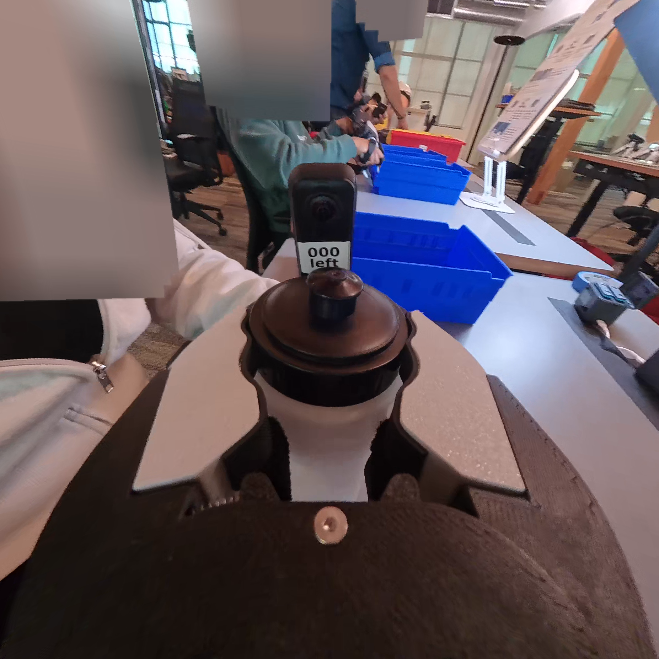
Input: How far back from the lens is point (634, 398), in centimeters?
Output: approximately 38.7 cm
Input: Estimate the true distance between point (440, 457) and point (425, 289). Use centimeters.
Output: approximately 39.2 cm
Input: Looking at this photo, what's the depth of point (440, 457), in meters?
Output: approximately 0.066 m
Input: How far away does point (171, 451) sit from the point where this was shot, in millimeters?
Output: approximately 66 mm
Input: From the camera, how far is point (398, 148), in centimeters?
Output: approximately 124.7 cm
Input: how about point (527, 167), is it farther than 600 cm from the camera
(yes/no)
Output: no
